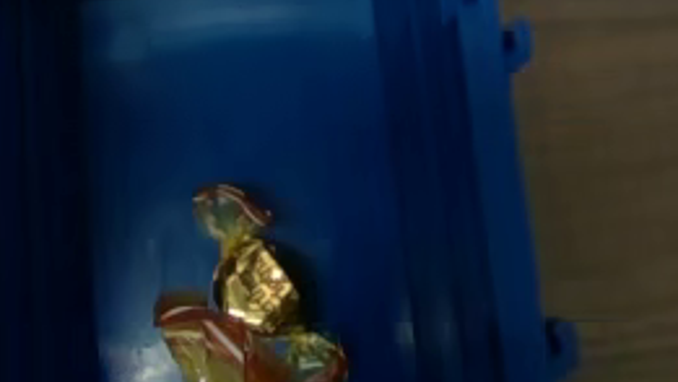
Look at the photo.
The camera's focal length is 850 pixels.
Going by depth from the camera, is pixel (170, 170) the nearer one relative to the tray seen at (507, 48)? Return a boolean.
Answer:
false
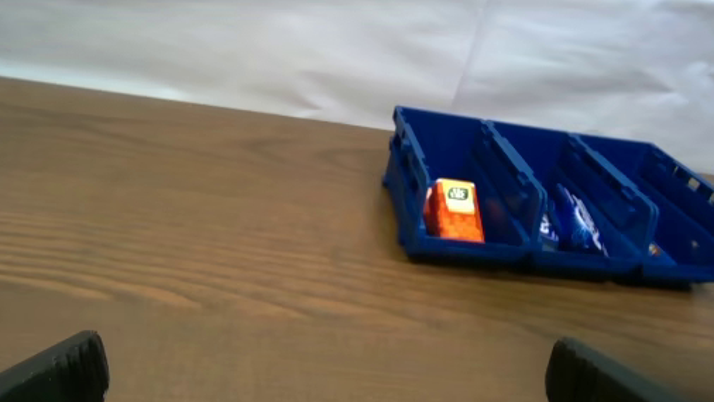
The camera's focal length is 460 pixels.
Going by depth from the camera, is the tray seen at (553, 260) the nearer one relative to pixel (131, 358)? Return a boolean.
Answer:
false
